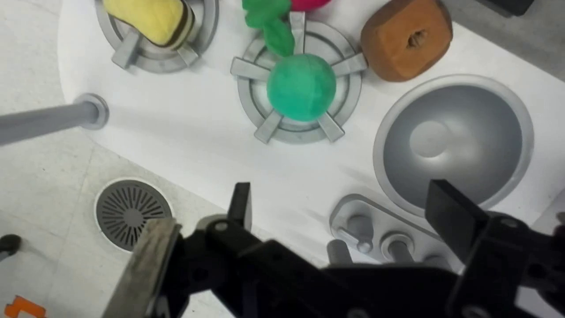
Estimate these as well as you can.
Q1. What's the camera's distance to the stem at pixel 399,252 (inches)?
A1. 15 in

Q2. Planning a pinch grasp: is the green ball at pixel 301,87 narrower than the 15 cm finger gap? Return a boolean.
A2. true

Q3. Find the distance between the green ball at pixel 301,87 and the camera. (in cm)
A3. 30 cm

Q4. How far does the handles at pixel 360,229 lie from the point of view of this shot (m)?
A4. 0.36 m

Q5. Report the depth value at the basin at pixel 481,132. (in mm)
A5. 371 mm

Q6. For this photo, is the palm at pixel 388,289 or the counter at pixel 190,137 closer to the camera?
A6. the palm

